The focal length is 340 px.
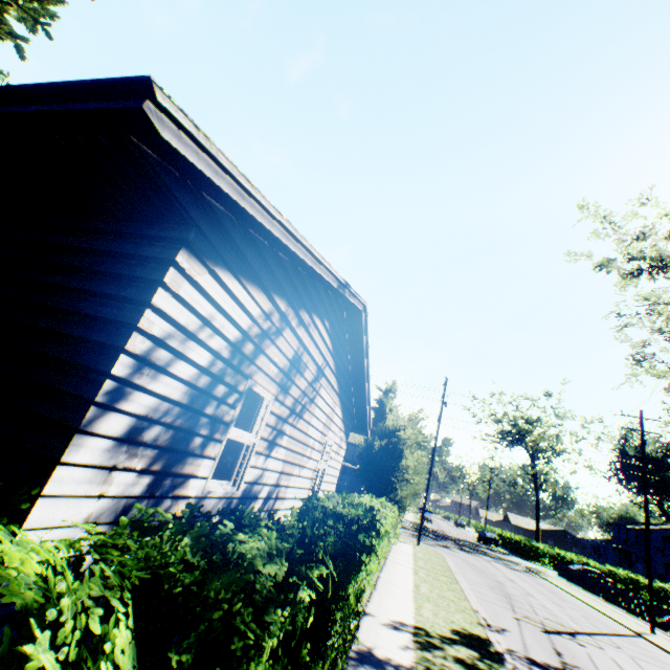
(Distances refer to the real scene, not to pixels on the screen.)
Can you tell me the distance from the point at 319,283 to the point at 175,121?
4542 millimetres

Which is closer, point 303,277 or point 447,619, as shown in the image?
point 303,277

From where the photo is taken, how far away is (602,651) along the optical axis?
441 inches

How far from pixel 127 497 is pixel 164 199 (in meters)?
2.83

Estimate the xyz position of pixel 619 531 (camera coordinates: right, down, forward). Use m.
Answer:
(48.52, 33.51, 57.19)

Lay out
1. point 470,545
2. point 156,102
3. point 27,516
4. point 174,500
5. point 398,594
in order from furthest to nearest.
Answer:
point 470,545 → point 398,594 → point 174,500 → point 27,516 → point 156,102

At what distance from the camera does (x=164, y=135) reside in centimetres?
227

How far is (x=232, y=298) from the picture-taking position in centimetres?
417

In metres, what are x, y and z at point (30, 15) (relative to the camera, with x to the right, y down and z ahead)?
(-6.00, -6.31, 6.61)

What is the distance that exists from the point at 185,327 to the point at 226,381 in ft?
3.65

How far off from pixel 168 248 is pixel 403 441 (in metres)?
15.8

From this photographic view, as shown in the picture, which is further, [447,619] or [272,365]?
[447,619]

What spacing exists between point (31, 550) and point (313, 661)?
3498mm

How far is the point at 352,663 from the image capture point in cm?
538

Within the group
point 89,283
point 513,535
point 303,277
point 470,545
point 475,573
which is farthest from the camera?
point 513,535

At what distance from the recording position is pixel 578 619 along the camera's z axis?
15375 mm

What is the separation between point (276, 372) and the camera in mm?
5695

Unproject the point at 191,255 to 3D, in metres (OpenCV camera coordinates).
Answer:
(-1.46, -0.80, 3.39)

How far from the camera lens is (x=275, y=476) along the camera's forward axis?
6457 mm

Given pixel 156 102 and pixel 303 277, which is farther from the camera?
pixel 303 277

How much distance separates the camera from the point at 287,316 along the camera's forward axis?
224 inches

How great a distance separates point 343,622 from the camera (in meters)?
4.57

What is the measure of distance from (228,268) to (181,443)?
2.07 meters
